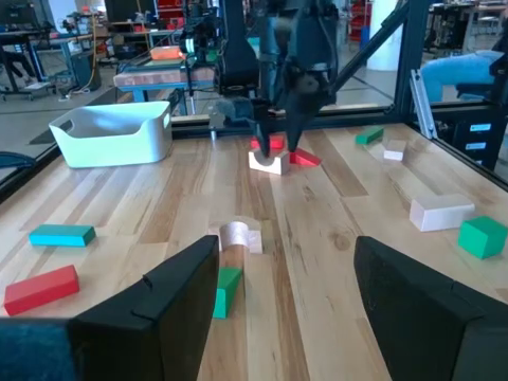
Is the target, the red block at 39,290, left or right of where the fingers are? Left
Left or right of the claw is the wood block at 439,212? Right
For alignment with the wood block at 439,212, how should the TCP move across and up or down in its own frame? 19.1 cm right and 9.7 cm down
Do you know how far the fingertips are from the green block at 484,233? ~31.6 cm
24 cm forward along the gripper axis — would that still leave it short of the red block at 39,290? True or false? False
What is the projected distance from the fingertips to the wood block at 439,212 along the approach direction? ~26.2 cm
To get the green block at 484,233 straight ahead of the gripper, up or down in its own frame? Down
